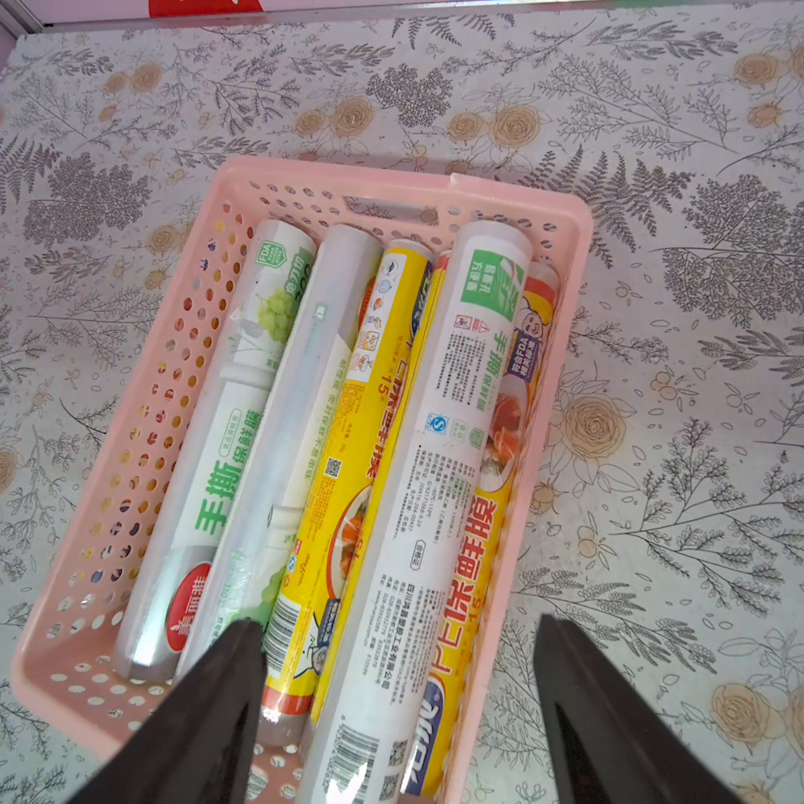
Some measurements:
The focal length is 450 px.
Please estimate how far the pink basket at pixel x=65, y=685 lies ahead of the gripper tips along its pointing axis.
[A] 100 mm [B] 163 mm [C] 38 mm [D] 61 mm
[A] 100 mm
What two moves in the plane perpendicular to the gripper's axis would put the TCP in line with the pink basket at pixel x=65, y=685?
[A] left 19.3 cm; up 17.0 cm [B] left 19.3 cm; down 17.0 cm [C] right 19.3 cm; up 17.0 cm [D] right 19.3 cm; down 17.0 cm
[B] left 19.3 cm; down 17.0 cm
